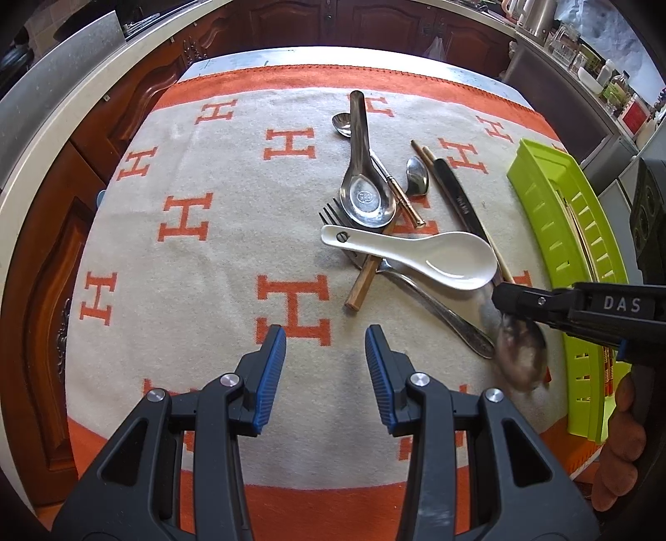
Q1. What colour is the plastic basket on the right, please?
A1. Lime green

Q2. nearer the camera? the point at (531, 219) or the long steel spoon seen at (520, 346)
A2. long steel spoon seen at (520, 346)

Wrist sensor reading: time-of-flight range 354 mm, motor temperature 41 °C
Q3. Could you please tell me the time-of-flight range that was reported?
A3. The reported time-of-flight range is 354 mm.

Q4. the fork seen at (416, 291) or the steel soup spoon seen at (364, 187) nearer to camera
A4. fork

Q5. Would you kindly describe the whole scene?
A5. A table in a kitchen is covered with a pale cloth that has an orange border and letter H pattern, and a jumble of utensils sits on it next to a slotted basket. Black gripper jaws with blue pads reach in from the bottom, and another black gripper and a hand are visible at the right. Brown wooden cabinets and a countertop surround the table.

Q6. What depth would a depth sensor at the camera report for the white ceramic spoon seen at (421, 254)? I need it in centimeters.
A6. 16.4

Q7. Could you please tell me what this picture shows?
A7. A pile of spoons, a fork and other utensils lies on a patterned cloth beside a plastic basket, with gripper jaws in the foreground.

Q8. Next, the distance between the blanket seen at (187, 258) and the fork seen at (416, 291). I need it in centimeters.
A8. 16.0

